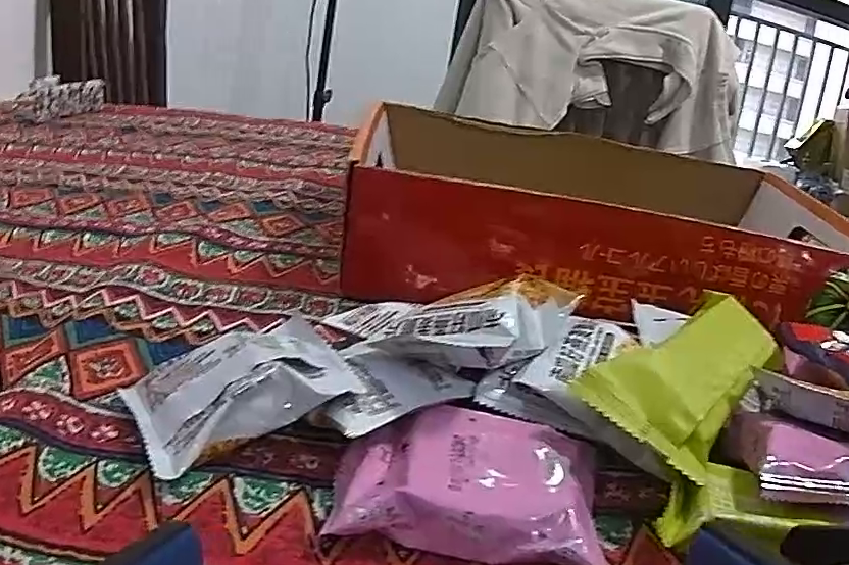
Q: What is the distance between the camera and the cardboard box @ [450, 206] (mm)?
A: About 371 millimetres from the camera.
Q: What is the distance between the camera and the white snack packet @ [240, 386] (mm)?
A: About 248 millimetres from the camera.
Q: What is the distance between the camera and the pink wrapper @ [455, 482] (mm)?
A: About 233 millimetres from the camera.
